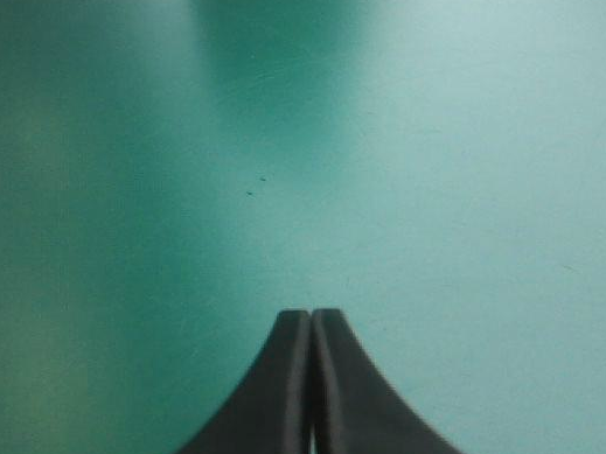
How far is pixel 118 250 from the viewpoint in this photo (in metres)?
0.332

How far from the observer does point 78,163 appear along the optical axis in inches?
15.07

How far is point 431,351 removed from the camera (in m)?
0.273

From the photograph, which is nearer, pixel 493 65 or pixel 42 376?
pixel 42 376

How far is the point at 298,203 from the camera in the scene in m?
0.339

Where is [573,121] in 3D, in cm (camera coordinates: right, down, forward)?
(16.8, -6.5, 35.6)

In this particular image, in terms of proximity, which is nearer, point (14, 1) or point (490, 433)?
point (490, 433)

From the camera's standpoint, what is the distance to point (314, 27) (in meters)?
0.453

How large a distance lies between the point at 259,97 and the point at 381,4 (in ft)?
0.469

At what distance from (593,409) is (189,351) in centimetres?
18.3

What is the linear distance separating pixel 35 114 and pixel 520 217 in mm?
338

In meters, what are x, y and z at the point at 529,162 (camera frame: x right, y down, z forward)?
(0.133, -0.038, 0.339)

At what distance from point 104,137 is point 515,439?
31.0 centimetres

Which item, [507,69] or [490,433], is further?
[507,69]

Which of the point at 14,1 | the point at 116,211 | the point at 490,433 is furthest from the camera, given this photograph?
the point at 14,1

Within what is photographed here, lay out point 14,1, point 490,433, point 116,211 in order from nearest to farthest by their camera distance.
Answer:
point 490,433 → point 116,211 → point 14,1

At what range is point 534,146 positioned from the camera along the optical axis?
347mm

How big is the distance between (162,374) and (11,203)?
167mm

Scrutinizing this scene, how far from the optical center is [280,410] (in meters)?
0.081

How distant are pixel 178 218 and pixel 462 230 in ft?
0.537

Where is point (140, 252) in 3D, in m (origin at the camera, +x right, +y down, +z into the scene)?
(-0.092, 0.014, 0.329)

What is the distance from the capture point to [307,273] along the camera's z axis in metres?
0.307

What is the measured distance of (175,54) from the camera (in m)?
0.451
